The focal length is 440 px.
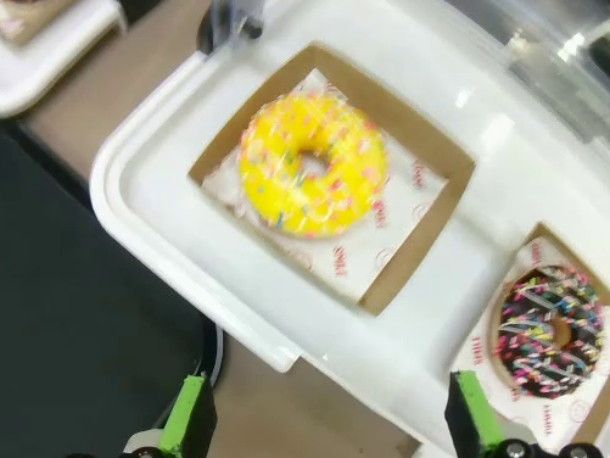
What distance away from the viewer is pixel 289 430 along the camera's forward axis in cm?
26.1

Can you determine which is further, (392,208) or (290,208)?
(392,208)

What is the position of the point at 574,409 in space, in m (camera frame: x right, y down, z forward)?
(0.206, 0.137, 0.272)

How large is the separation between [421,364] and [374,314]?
0.053 meters

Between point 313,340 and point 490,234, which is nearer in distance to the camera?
point 313,340

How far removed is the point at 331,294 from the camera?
0.906ft

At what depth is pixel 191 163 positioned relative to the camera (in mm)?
257

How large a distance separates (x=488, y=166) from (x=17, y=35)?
38.8 cm

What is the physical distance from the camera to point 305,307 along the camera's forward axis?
272 mm

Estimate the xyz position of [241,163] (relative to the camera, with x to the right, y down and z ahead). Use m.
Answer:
(-0.038, -0.039, 0.260)

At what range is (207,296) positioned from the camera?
0.832 feet

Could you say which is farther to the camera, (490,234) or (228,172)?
(490,234)

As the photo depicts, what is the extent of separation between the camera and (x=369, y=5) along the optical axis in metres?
0.338

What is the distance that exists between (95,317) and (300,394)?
0.468 feet

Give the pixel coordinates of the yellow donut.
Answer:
(313, 166)

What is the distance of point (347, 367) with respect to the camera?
0.265 meters

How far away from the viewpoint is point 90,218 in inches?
10.84

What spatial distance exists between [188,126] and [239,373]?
16.6 centimetres
